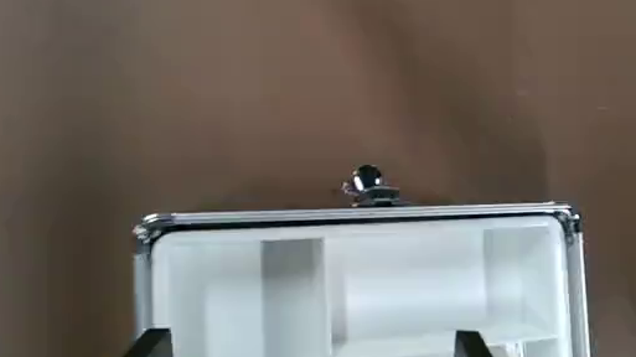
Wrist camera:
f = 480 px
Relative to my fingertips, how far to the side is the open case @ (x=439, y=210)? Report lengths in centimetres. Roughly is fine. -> 6 centimetres to the right
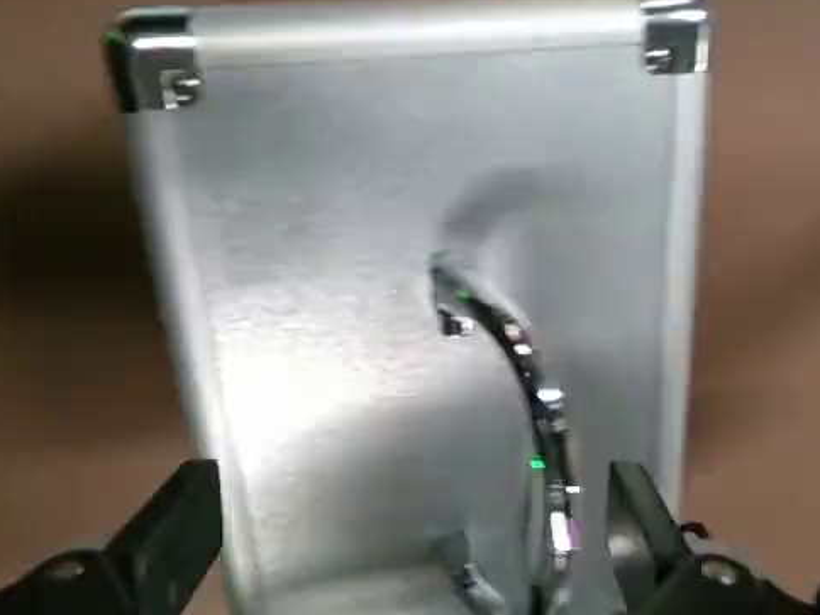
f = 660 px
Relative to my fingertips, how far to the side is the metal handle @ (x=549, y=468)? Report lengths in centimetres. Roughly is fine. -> 3 centimetres to the right
